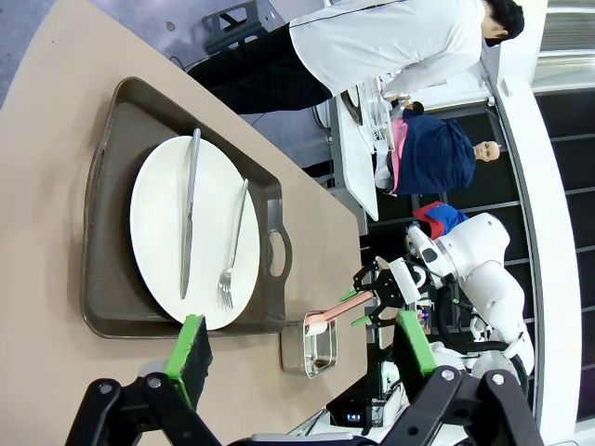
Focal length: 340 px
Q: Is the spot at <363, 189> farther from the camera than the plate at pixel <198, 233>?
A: yes
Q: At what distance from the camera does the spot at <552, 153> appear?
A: 391 cm
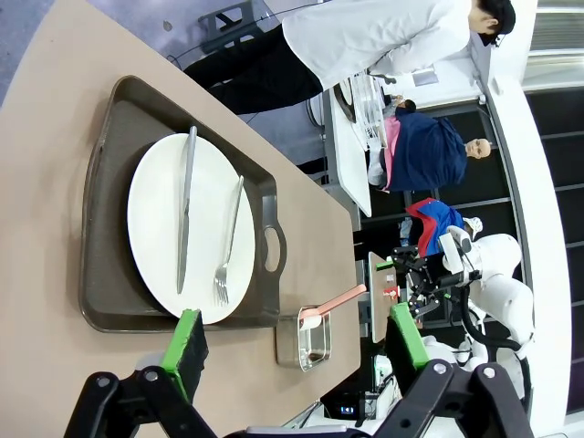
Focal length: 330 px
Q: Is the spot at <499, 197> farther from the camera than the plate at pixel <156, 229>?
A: yes
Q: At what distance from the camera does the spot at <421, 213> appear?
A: 295 cm
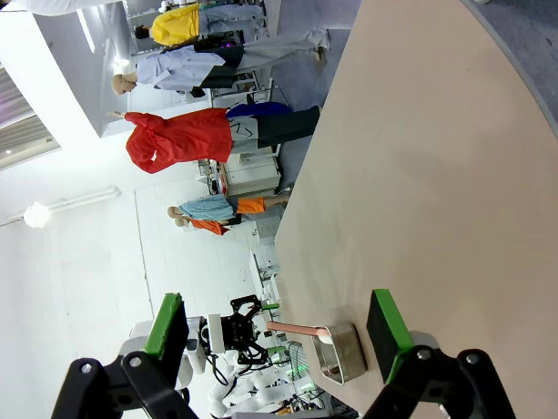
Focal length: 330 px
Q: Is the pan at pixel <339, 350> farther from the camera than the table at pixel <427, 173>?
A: yes
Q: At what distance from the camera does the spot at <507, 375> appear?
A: 23 cm
